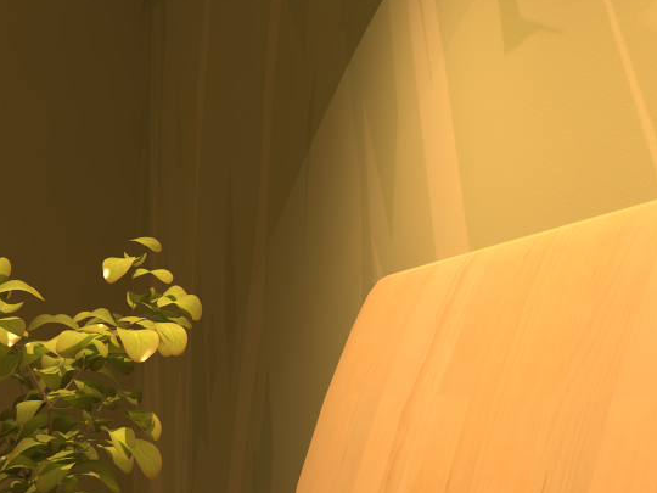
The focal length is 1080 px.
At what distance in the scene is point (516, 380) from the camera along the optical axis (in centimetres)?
92

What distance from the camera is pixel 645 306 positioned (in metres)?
0.78

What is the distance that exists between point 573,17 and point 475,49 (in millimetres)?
227

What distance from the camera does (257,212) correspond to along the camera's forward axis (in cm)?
232

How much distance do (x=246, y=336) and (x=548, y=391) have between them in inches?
61.3

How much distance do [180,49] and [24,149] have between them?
1038mm

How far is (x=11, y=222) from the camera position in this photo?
404 centimetres

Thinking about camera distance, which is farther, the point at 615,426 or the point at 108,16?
the point at 108,16

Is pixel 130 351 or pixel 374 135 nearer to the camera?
pixel 130 351

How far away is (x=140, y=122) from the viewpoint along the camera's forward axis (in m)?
4.23

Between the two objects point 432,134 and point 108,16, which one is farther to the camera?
point 108,16

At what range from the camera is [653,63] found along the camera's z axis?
95 centimetres

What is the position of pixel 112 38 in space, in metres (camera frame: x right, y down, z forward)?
(-0.87, -0.83, 4.25)

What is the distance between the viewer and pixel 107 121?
420 cm

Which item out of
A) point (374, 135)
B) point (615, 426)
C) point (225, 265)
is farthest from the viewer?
point (225, 265)

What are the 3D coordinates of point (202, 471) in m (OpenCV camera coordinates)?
(-0.32, 0.57, 2.78)

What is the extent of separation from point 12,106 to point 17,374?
2.52 m

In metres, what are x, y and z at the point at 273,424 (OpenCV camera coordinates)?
(-0.11, 0.35, 2.14)

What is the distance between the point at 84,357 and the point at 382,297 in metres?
0.40

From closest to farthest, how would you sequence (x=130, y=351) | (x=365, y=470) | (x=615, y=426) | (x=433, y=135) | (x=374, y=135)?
(x=615, y=426), (x=365, y=470), (x=130, y=351), (x=433, y=135), (x=374, y=135)

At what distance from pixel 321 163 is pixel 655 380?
1.19 meters

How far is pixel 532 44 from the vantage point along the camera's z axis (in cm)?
117

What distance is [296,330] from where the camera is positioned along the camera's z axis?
2005mm
